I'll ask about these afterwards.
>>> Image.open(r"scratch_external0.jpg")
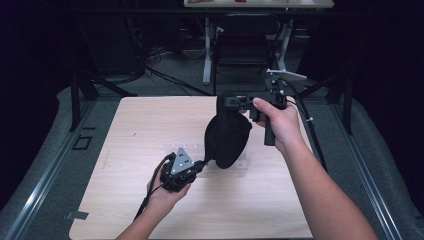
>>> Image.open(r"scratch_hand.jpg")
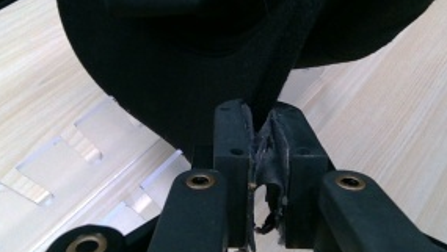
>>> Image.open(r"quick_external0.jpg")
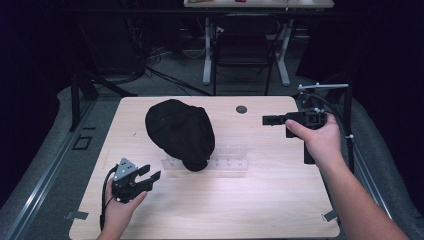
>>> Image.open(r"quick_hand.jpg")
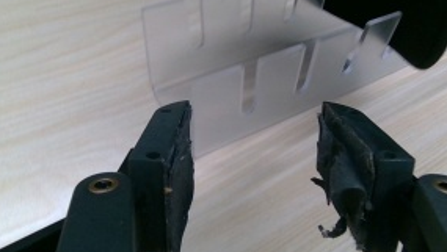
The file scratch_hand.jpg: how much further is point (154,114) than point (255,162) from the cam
Approx. 10.3cm.
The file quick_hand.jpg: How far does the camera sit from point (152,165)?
Approx. 7.4cm.
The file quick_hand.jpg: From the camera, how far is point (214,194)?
Approx. 20.4cm.
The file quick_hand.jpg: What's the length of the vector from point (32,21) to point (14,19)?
Approx. 1.5cm.
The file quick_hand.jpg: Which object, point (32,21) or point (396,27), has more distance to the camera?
Point (32,21).
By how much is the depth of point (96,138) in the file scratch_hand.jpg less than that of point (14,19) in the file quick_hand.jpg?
6.3cm.
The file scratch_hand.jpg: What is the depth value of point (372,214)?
Approx. 6.4cm.
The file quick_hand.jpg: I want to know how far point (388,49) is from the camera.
Approx. 23.6cm.
